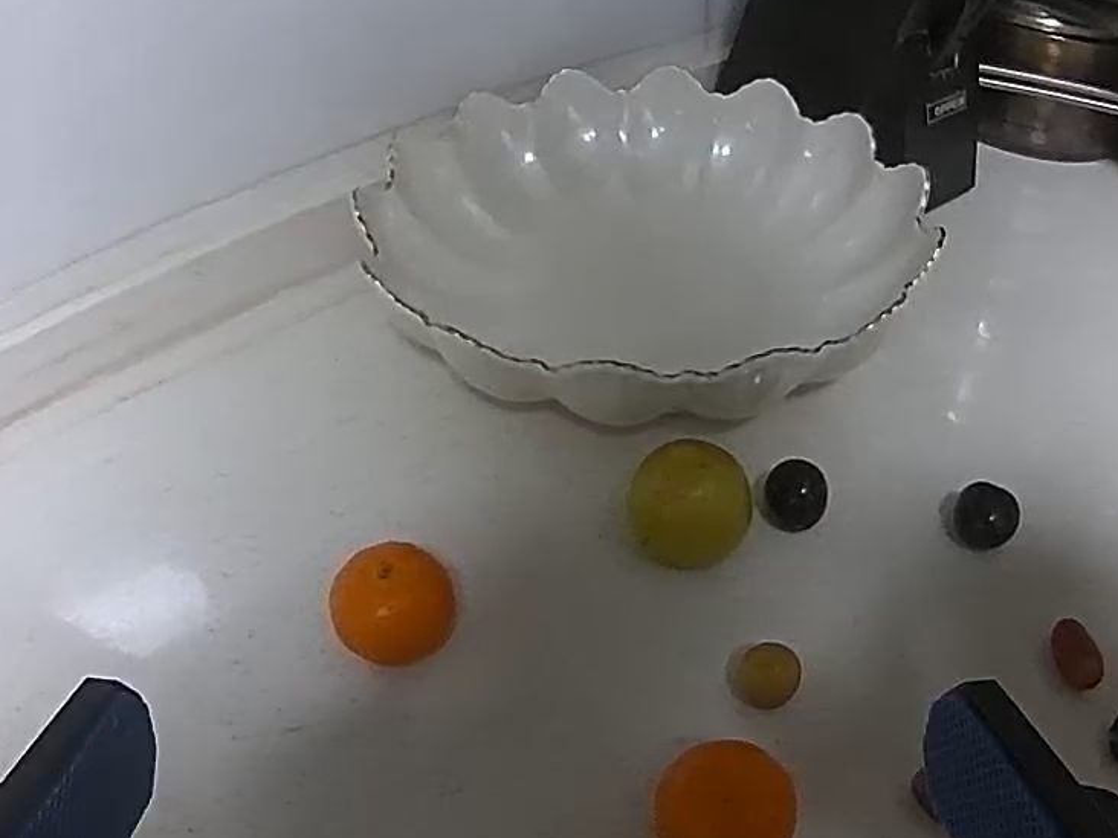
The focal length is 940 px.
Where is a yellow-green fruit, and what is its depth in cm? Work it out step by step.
Location: (689, 501)
Endpoints: (689, 438), (689, 568)
Apparent size = 568 − 438 = 130 px
True size ≈ 4.9 cm
Depth = focal length × true size ÷ apparent size = 940 × 4.9 ÷ 130 = 35.4 cm
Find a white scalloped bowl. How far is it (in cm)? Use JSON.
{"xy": [665, 246], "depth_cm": 51.1}
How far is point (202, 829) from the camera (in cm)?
29.2
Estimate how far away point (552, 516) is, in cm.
38.8
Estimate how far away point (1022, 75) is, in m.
0.533
